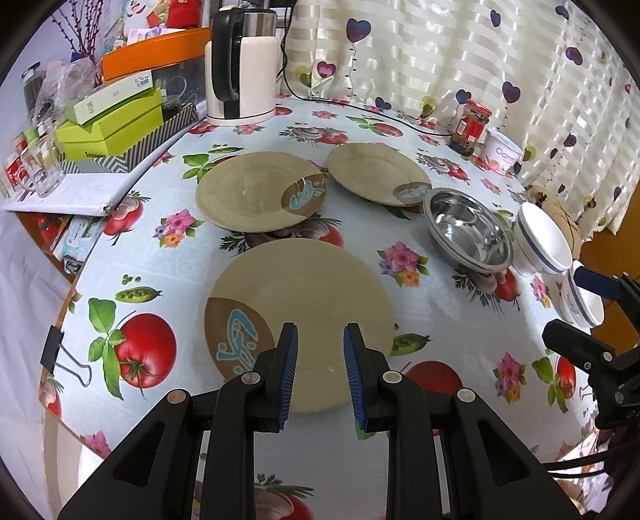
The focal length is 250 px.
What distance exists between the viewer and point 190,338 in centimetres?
17.4

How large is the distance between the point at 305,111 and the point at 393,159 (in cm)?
26.2

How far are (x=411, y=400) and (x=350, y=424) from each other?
0.112m

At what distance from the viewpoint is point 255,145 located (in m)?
0.344

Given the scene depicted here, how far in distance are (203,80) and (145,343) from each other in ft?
2.079

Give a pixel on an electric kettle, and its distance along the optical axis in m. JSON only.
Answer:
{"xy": [239, 64], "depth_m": 0.289}

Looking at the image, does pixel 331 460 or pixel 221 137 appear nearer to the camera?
pixel 331 460

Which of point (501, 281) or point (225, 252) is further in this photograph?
point (501, 281)

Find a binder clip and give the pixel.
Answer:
(60,355)

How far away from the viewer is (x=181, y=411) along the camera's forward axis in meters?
0.058

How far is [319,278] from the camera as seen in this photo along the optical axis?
8.42 inches

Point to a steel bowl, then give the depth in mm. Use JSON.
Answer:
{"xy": [468, 230], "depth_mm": 285}

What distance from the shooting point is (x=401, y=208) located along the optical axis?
29.4 centimetres

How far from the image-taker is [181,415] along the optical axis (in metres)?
0.056

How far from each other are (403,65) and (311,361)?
633 mm

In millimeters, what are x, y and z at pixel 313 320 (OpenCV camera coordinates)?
(-4, 41, 194)

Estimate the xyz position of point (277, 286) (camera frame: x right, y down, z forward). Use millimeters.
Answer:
(-34, 15, 206)

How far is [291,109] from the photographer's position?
1.526ft

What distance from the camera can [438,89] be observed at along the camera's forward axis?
443 mm

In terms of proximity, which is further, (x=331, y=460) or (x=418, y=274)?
(x=418, y=274)
